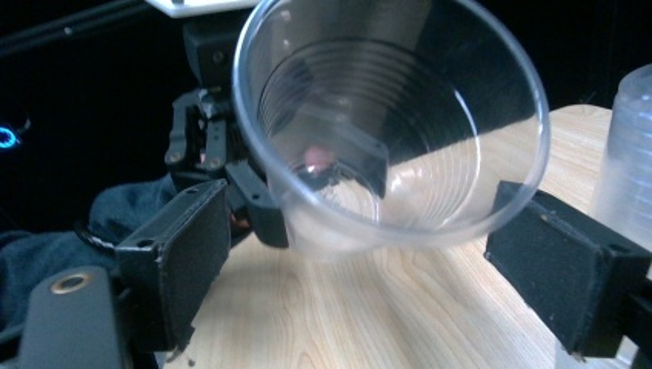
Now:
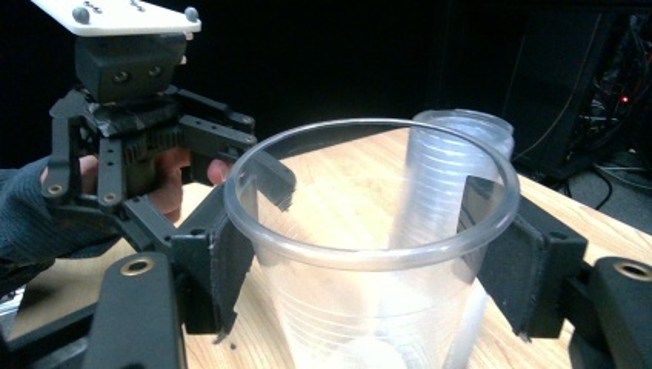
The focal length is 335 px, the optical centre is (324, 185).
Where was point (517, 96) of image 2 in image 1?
out of view
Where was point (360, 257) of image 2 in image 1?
moved
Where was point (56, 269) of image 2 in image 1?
hidden
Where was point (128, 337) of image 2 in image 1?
on the gripper
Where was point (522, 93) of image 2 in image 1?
out of view
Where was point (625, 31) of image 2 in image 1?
out of view
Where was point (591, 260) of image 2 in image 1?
out of view
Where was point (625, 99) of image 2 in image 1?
out of view
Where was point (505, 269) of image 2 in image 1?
on the gripper
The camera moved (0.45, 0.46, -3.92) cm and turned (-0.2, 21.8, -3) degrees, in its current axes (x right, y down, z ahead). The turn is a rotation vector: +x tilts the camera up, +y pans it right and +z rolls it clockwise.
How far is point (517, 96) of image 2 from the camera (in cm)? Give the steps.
Match in image 1: out of view, so can't triangulate
Depth ≈ 127.4 cm
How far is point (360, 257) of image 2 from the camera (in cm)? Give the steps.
Match in image 1: it moved, so can't triangulate
Depth ≈ 5.7 cm
